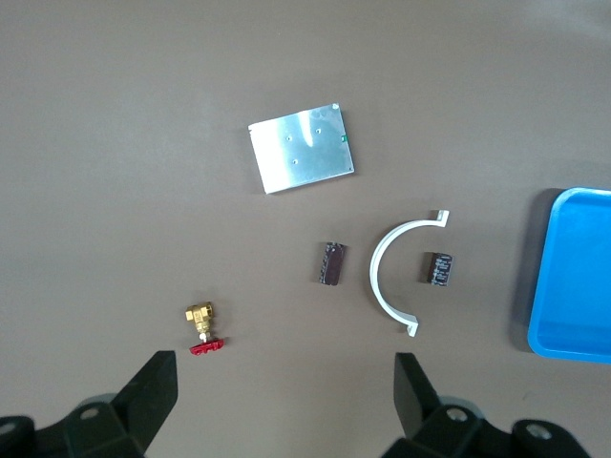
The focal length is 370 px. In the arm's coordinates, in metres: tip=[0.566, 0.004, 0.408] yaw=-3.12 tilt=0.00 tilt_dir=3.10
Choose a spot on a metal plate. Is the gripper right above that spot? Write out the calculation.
Metal plate: at (302, 148)
Spot straight below the gripper: (302, 249)
Error right in the picture ~ 0.003 m
Error up in the picture ~ 0.149 m
Picture right, in the arm's axes = (cos(yaw), sin(yaw)) = (cos(-3.12), sin(-3.12)) = (-1.000, -0.022)
Picture up, in the arm's axes = (-sin(yaw), cos(yaw)) = (0.022, -1.000)
Move = error right * picture right + error up * picture up = 0.003 * (-1.000, -0.022) + 0.149 * (0.022, -1.000) = (0.000, -0.149) m
New position = tip + move = (0.566, 0.004) + (0.000, -0.149) = (0.566, -0.145) m
Distance to move = sqrt(0.000**2 + (-0.149)**2) = 0.149 m
Lined up (within 0.02 m)? 0.149 >= 0.02, so no
